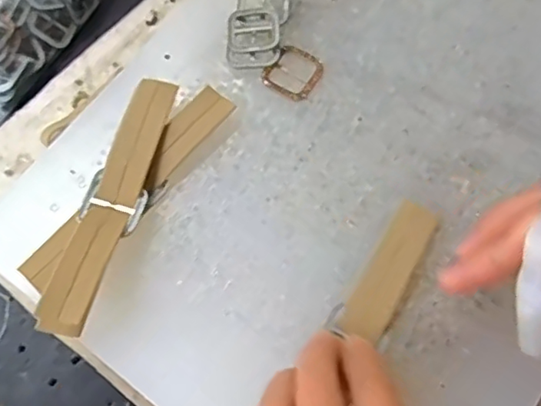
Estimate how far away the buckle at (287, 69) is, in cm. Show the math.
Endpoints: (264, 67), (307, 96)
Real span ~ 2.7 cm
Apparent span = sqrt((307 - 264)**2 + (96 - 67)**2) = 52 px
Focal length ~ 580 px
Distance = focal length * real span / apparent span = 580 * 2.7 / 52 = 30.1 cm
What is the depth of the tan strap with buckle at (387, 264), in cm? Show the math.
Endpoints: (423, 206), (344, 335)
Real span ~ 7.0 cm
Apparent span = sqrt((423 - 344)**2 + (335 - 206)**2) = 151 px
Distance = focal length * real span / apparent span = 580 * 7.0 / 151 = 26.9 cm
